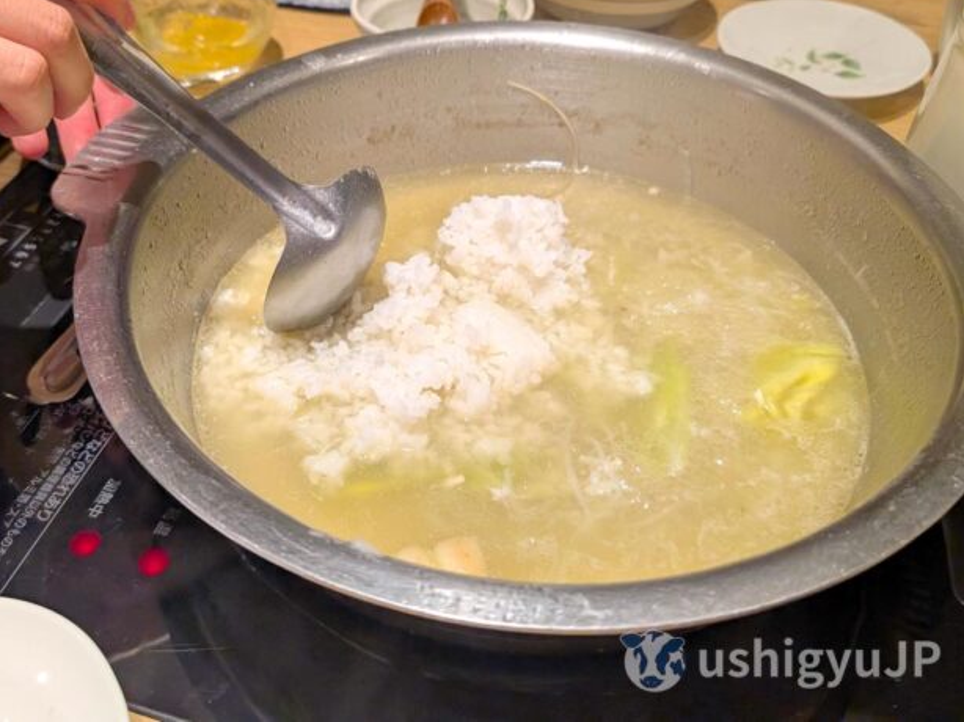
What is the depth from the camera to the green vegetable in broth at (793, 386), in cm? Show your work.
Opposite edges: (755, 370), (843, 370)
Physical size across the view ≈ 3.4 cm
Size in pixels = 843 − 755 = 88 px
Focal length ≈ 940 px
Depth = focal length × physical size / size in pixels = 940 × 3.4 / 88 = 36.3 cm
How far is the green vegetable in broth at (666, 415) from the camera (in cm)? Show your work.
Opposite edges: (666, 341), (666, 473)
Physical size across the view ≈ 4.9 cm
Size in pixels = 473 − 341 = 132 px
Depth = focal length × physical size / size in pixels = 940 × 4.9 / 132 = 34.9 cm
